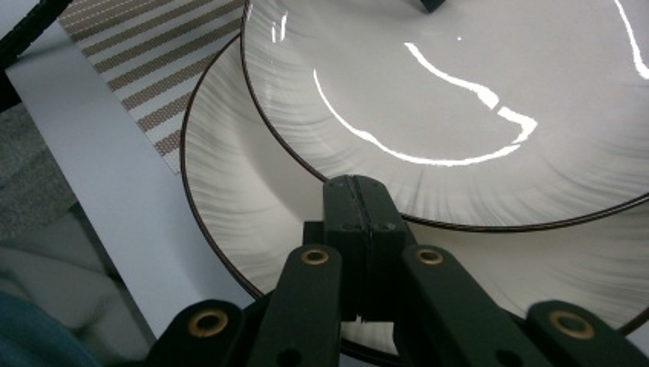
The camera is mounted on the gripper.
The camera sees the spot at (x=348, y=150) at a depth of 15 cm.
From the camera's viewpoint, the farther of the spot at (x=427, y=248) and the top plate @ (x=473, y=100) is the top plate @ (x=473, y=100).
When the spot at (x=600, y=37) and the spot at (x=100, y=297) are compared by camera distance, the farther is the spot at (x=100, y=297).
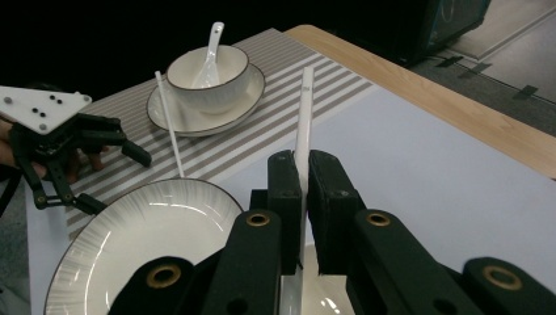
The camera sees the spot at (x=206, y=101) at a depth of 37 cm.
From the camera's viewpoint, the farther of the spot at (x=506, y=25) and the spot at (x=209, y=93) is the spot at (x=506, y=25).
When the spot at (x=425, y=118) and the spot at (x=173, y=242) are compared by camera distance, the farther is the spot at (x=425, y=118).
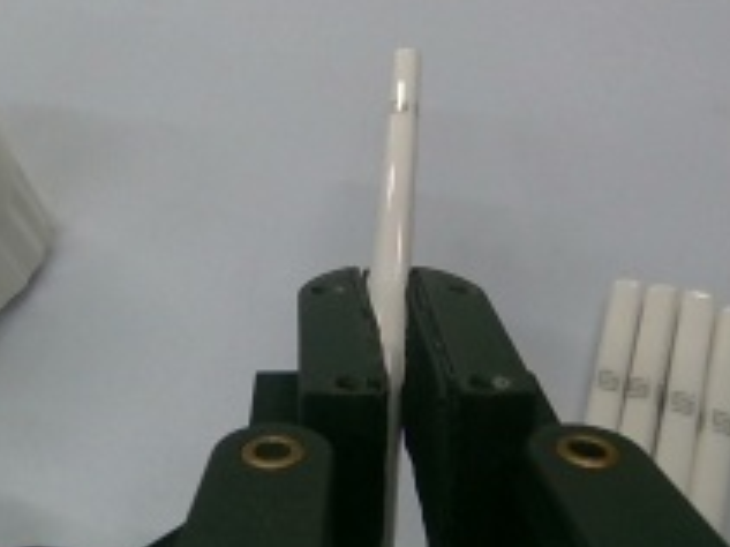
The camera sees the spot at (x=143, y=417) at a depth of 19 cm.
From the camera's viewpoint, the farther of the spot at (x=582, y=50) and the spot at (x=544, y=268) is the spot at (x=582, y=50).
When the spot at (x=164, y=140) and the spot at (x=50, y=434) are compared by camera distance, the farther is the spot at (x=164, y=140).
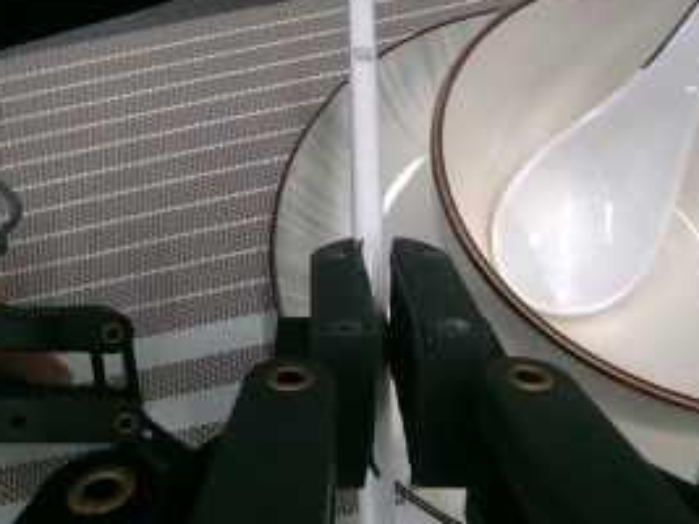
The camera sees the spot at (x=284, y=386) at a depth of 7 cm.
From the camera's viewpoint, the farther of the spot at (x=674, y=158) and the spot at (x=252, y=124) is the spot at (x=252, y=124).
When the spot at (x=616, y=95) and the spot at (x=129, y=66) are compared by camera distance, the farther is the spot at (x=129, y=66).
